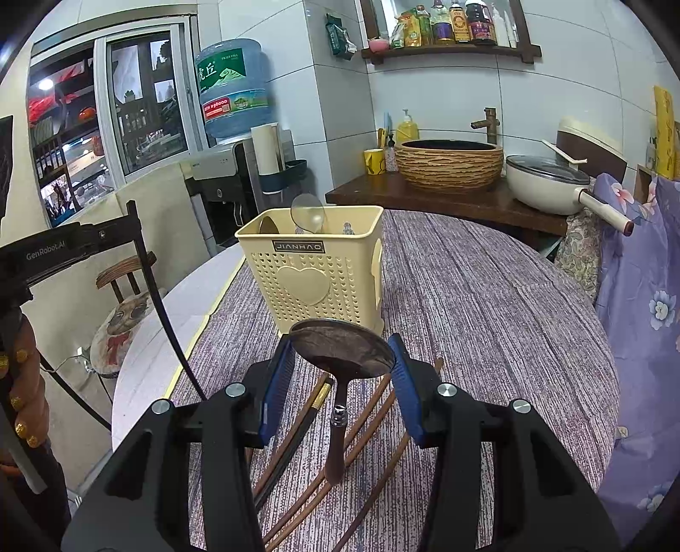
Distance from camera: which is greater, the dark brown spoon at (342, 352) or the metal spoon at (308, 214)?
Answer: metal spoon
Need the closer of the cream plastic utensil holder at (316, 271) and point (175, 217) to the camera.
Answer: cream plastic utensil holder at (316, 271)
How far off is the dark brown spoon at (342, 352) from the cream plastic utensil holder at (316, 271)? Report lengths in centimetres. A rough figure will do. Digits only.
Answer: 14
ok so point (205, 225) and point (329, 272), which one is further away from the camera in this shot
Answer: point (205, 225)
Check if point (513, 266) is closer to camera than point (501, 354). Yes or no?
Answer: no
